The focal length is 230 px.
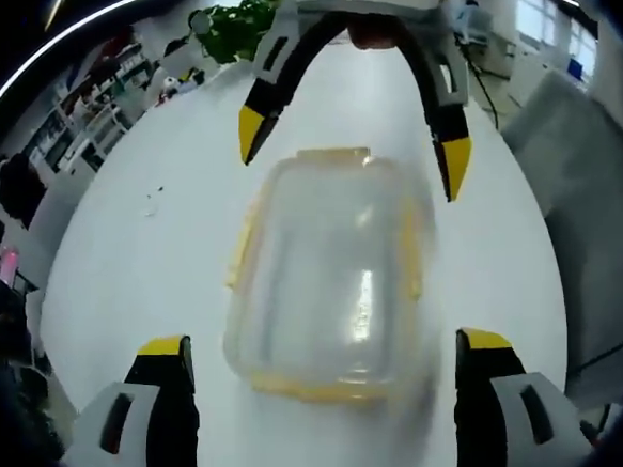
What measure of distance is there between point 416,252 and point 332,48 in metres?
0.766

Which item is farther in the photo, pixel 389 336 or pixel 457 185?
pixel 389 336

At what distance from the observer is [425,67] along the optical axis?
9.4 cm

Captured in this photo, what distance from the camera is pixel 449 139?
11.5 centimetres

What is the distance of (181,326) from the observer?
20.3cm

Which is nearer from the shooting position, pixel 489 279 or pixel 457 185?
pixel 457 185

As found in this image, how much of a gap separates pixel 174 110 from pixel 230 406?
2.610ft

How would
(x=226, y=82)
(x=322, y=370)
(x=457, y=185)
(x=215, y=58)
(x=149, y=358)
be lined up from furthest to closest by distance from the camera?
(x=226, y=82), (x=215, y=58), (x=322, y=370), (x=457, y=185), (x=149, y=358)

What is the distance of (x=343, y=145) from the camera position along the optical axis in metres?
0.291

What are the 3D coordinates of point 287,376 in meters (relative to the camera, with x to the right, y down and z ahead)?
(-0.021, 0.120, 0.163)

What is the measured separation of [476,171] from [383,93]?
0.240 m

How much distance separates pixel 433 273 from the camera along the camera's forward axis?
18.4 centimetres

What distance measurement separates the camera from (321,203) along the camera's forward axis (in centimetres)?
24.6

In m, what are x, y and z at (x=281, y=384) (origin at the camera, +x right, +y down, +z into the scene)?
(-0.027, 0.127, 0.161)

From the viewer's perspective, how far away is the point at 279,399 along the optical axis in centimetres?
15.4

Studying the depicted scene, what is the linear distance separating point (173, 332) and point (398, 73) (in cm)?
63.9

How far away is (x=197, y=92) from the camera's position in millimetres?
613
